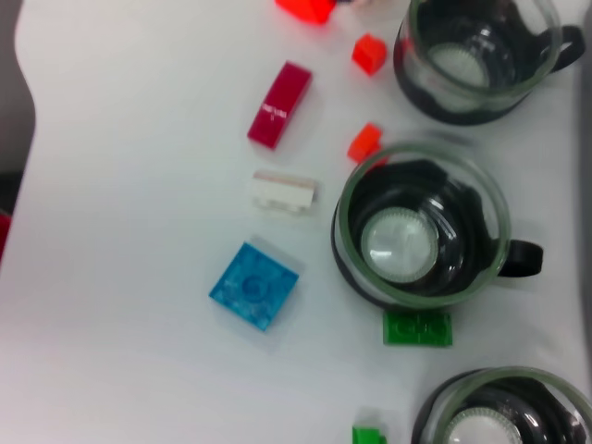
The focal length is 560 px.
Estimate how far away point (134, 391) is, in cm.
25.9
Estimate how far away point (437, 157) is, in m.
0.26
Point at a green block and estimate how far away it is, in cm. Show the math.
Pixel: (424, 327)
Edges: (383, 329), (450, 329)
Apparent span = 450 - 383 = 67 px
Real span ~ 3.2 cm
Depth = focal length * real span / apparent span = 560 * 3.2 / 67 = 26.7 cm
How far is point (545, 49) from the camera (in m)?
0.27
